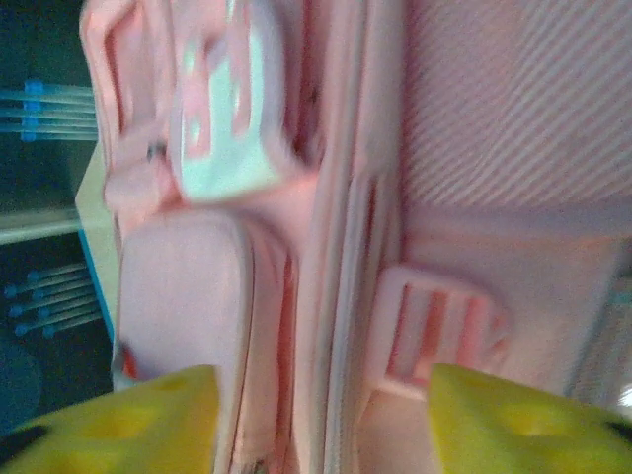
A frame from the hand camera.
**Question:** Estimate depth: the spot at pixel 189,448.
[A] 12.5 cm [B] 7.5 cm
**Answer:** [B]

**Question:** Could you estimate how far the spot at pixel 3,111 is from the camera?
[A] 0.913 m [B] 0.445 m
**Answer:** [B]

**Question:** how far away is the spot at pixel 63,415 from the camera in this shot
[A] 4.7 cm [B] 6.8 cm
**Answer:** [B]

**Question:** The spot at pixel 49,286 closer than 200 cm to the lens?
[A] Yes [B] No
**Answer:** [A]

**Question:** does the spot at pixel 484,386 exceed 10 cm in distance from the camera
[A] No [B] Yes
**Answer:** [A]

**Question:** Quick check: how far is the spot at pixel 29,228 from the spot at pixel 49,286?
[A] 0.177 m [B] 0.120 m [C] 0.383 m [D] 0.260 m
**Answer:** [B]

